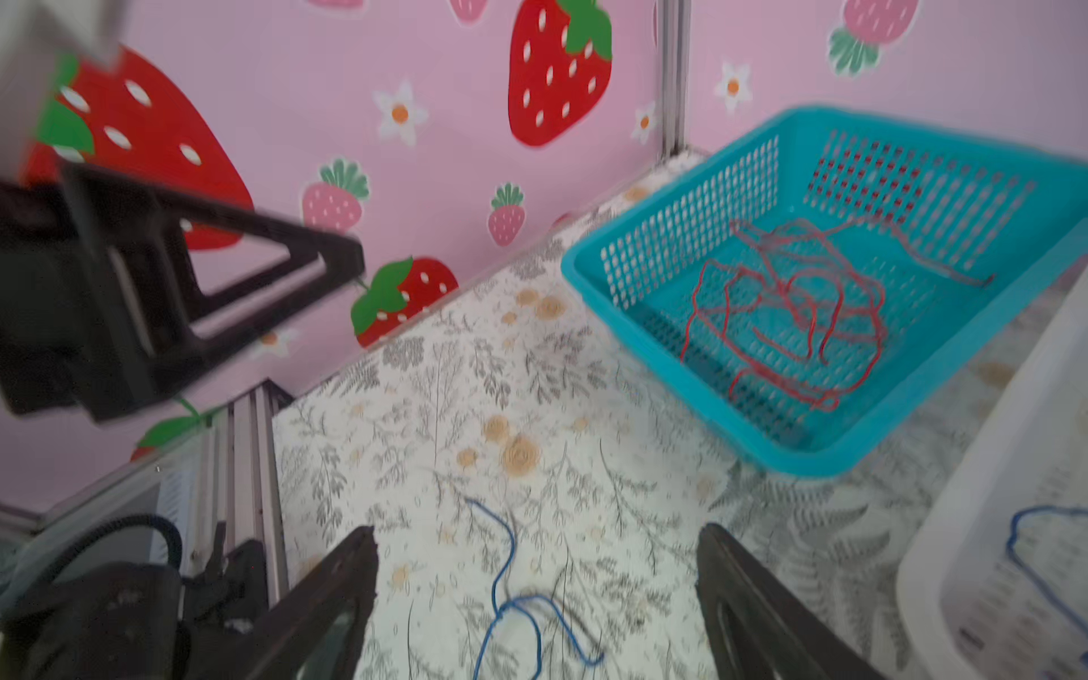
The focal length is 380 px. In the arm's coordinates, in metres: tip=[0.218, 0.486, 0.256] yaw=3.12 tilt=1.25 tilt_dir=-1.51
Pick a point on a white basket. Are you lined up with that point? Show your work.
White basket: at (984, 627)
Spot straight below the gripper: (611, 664)
Error right in the image ≈ 0.219 m
Error up in the image ≈ 0.010 m
Image right, in the arm's axes = (cos(yaw), sin(yaw)) = (cos(3.12), sin(3.12)) = (-1.000, 0.022)
Image up, in the arm's axes = (-sin(yaw), cos(yaw)) = (-0.022, -1.000)
Move = error right * image right + error up * image up = 0.219 * (-1.000, 0.022) + 0.010 * (-0.022, -1.000) = (-0.219, -0.005) m
Goal = tip + move = (0.218, 0.486) + (-0.219, -0.005) = (-0.001, 0.481) m
Distance to move = sqrt((-0.219)^2 + (-0.005)^2) = 0.219 m
Lined up (within 0.02 m)? 0.219 >= 0.02, so no
